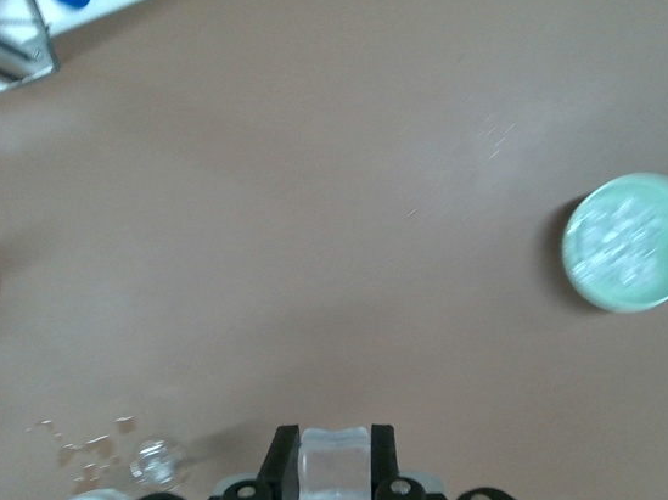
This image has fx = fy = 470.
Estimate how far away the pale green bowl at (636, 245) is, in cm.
49.2
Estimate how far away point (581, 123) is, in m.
0.52
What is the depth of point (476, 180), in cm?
52.9
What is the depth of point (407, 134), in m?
0.53
